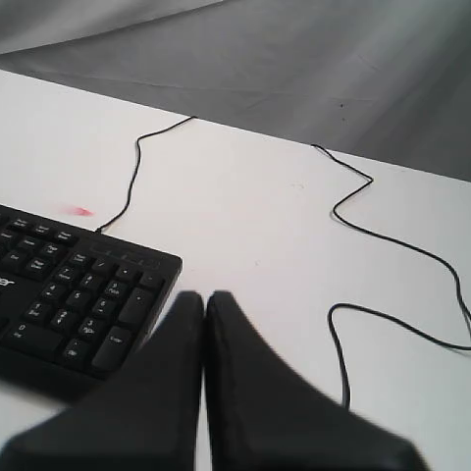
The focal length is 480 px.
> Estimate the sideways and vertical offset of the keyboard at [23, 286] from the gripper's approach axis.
Left: 0.122 m, down: 0.090 m
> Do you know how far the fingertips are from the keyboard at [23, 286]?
Approximately 0.252 m
